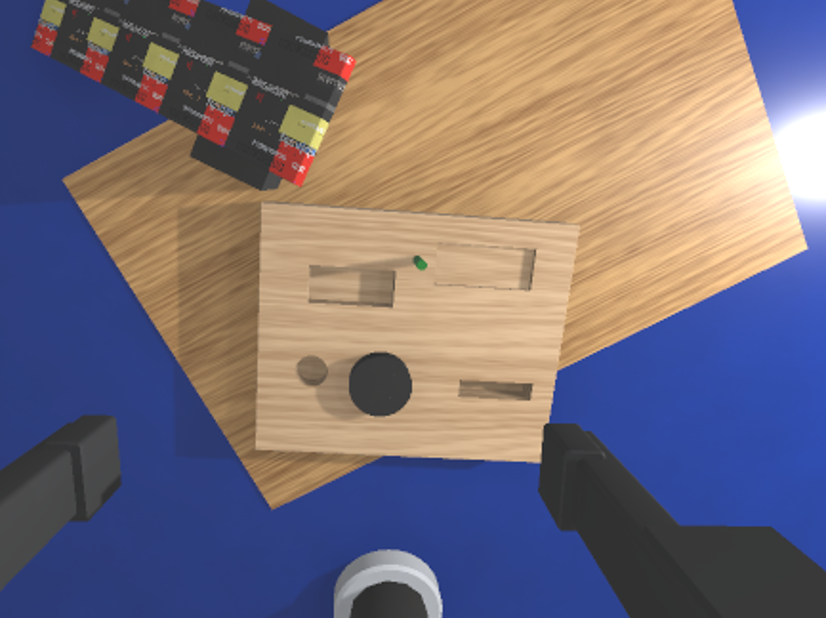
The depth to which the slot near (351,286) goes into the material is 0.013 m.
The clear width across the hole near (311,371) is 0.023 m.
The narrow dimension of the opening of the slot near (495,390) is 0.013 m.
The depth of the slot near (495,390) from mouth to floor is 0.020 m.
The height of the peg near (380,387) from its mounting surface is 0.012 m.
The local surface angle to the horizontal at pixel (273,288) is 0 deg.
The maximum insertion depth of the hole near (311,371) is 0.014 m.
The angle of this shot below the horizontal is 76 deg.
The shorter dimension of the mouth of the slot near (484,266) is 0.029 m.
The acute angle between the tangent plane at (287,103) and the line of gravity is 57 deg.
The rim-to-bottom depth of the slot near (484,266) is 0.005 m.
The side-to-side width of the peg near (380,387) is 0.044 m.
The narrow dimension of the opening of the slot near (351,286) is 0.026 m.
